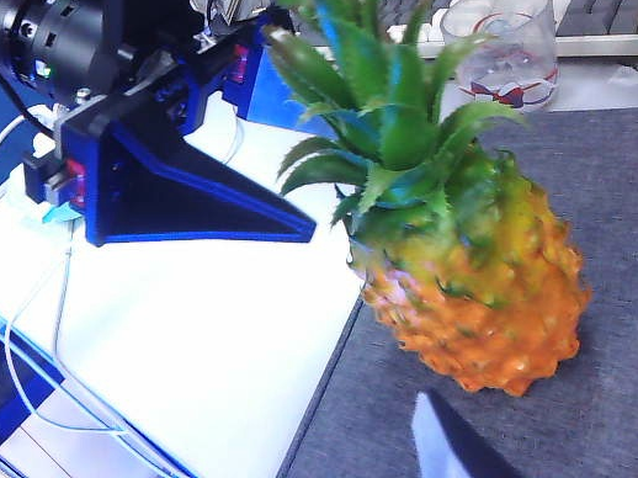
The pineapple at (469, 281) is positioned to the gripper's right.
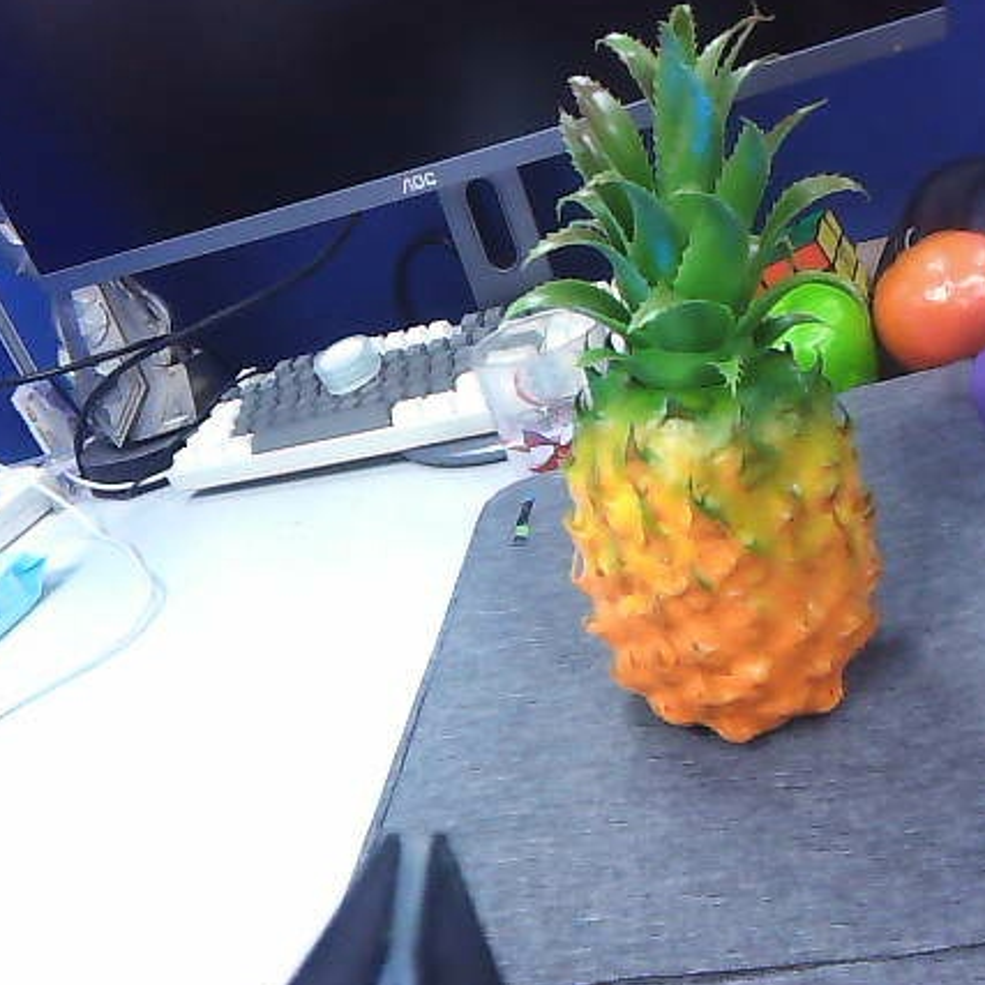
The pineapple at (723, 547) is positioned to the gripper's right.
